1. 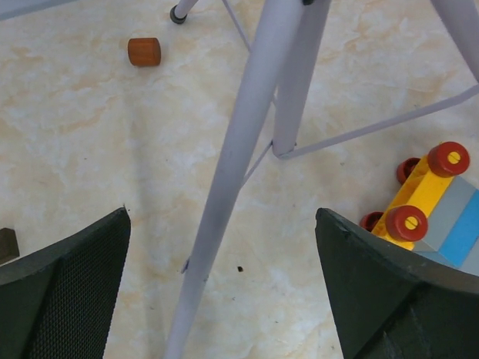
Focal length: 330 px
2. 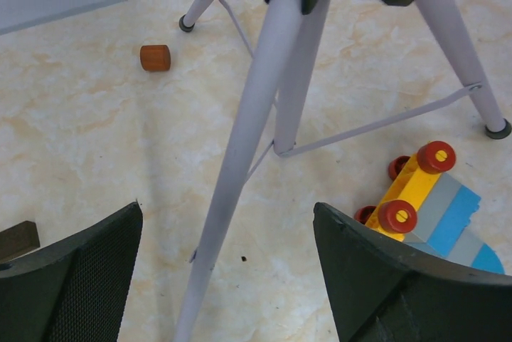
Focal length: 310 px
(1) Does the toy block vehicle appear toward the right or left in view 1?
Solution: Right.
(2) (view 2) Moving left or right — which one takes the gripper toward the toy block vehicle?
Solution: Right.
